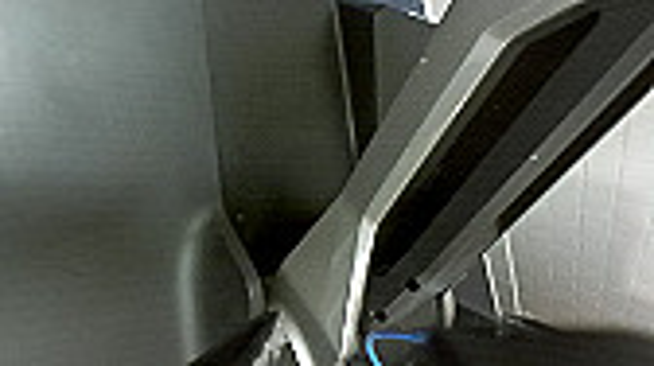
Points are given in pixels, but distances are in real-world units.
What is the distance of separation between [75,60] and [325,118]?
22.6cm

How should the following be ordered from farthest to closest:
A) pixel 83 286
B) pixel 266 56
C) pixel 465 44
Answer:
pixel 266 56 > pixel 83 286 > pixel 465 44

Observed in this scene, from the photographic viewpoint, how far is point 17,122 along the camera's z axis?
0.591ft

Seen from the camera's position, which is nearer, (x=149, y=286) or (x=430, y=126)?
(x=430, y=126)

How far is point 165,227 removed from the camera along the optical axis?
0.780 feet

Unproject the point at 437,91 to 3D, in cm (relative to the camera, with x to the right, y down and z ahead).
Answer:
(5.5, -4.8, 16.6)

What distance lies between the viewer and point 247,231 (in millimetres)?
324

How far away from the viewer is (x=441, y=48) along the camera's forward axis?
0.161 meters

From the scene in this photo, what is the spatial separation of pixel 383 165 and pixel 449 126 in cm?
4.0

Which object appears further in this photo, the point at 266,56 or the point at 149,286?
the point at 266,56

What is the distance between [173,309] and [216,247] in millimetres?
52

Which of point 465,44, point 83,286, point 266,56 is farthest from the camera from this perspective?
point 266,56

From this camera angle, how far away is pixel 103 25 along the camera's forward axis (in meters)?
0.201

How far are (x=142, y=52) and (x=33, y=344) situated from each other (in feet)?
0.592

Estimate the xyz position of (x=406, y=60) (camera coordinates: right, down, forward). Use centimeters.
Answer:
(9.3, -14.6, 38.5)

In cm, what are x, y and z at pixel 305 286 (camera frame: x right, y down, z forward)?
(-1.2, 6.4, 24.0)

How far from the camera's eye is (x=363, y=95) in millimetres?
389

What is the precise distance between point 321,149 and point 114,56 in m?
0.208

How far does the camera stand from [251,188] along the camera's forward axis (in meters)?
0.322

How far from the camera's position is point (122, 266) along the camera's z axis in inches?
8.76

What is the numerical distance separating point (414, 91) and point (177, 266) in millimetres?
194

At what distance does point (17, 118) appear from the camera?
0.180 m

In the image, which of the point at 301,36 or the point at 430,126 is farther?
the point at 301,36
